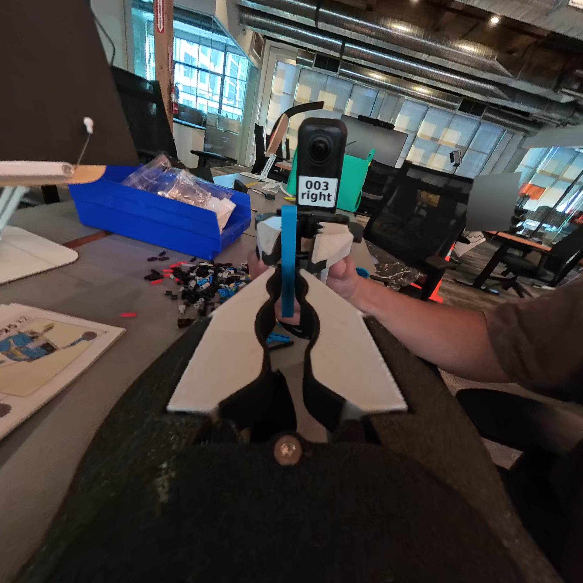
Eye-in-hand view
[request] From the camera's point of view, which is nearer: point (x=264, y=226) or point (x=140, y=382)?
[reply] Point (x=140, y=382) is the nearer one.
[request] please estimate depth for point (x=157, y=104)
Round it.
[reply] Roughly 145 centimetres from the viewpoint.
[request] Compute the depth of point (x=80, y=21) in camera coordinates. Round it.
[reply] I'd estimate 32 centimetres.
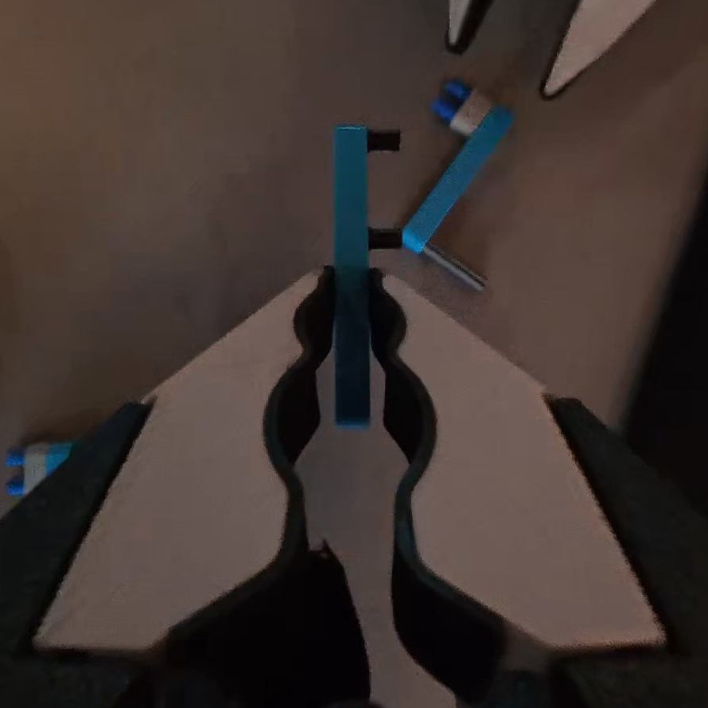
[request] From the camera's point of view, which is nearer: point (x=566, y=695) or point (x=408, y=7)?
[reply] Point (x=566, y=695) is the nearer one.
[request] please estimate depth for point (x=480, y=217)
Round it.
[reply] Roughly 20 centimetres from the viewpoint.
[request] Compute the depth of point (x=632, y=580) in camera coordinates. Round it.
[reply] I'd estimate 7 centimetres.
